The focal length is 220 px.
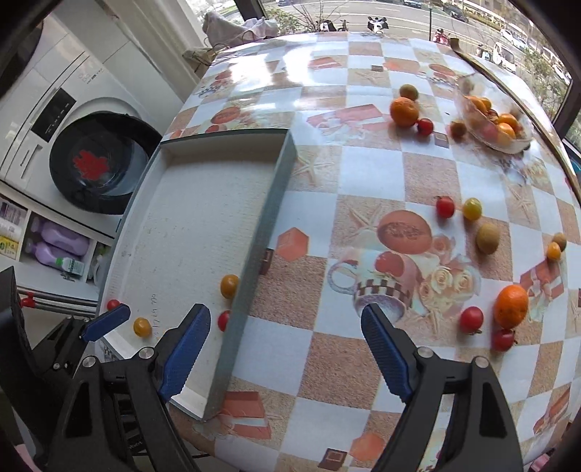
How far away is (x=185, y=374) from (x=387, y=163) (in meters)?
0.239

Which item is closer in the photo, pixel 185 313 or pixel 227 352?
pixel 227 352

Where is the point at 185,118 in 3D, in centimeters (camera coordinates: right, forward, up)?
(-18.5, 33.6, 24.3)

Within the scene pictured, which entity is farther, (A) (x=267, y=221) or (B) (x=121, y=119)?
(B) (x=121, y=119)

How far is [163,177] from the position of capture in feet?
0.954

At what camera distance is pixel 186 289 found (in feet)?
0.714

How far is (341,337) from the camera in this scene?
0.170 m

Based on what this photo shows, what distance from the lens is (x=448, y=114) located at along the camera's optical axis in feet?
0.644

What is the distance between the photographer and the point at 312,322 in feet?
0.592

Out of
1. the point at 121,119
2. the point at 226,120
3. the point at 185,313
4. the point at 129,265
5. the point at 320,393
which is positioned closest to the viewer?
the point at 320,393

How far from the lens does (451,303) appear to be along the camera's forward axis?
0.489 ft

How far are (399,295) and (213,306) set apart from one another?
0.170 m

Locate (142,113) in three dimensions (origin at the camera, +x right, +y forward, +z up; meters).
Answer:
(-0.664, 0.747, 0.631)

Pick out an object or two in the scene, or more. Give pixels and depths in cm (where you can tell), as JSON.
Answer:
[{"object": "yellow tomato", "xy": [472, 209], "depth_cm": 14.9}, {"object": "tray", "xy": [203, 218], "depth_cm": 23.8}, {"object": "green-brown fruit", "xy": [487, 238]}, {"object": "mandarin", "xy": [512, 305]}, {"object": "glass bowl", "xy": [494, 122]}, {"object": "red cherry tomato", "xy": [471, 320]}]

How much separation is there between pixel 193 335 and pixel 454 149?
0.298 meters

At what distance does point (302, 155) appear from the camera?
23.3cm

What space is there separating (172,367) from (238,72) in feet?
1.613

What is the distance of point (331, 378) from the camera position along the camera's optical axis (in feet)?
0.529
